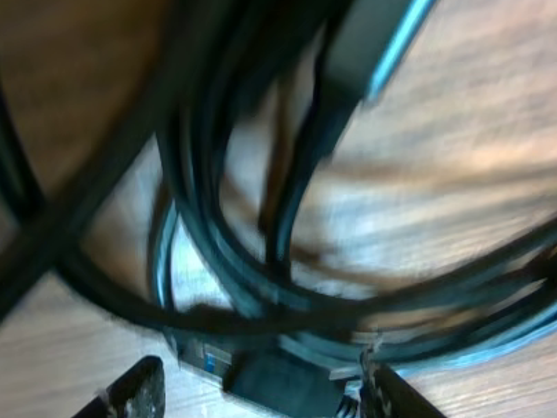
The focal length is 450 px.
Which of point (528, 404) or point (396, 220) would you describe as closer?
point (396, 220)

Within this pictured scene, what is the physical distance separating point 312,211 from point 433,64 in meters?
0.036

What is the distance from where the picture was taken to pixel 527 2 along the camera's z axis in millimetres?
80

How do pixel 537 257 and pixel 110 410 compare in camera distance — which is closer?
pixel 110 410

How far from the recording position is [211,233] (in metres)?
0.088

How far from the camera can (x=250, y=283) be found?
3.81 inches

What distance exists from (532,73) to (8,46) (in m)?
0.092

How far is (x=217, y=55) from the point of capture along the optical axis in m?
0.074

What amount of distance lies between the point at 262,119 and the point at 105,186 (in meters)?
0.032

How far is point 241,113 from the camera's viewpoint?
8.1 cm

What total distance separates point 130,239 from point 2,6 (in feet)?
0.148

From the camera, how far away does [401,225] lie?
102 mm

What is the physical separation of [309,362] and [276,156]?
5.5cm

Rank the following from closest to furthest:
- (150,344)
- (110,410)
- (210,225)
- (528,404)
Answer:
(110,410), (210,225), (150,344), (528,404)

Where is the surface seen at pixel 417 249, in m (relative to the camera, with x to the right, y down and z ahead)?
(0.033, 0.010, 0.106)

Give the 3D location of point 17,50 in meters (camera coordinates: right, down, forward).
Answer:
(-0.040, -0.025, 0.069)

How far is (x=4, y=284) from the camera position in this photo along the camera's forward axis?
8.8 cm

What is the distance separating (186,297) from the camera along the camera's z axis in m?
0.100

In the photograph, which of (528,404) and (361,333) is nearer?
(361,333)

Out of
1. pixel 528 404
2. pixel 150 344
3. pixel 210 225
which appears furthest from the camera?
pixel 528 404

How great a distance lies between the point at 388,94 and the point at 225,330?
0.061 metres

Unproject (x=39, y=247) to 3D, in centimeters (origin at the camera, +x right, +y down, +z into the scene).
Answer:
(-4.6, 0.8, 8.5)

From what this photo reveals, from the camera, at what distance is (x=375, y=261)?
0.106 m
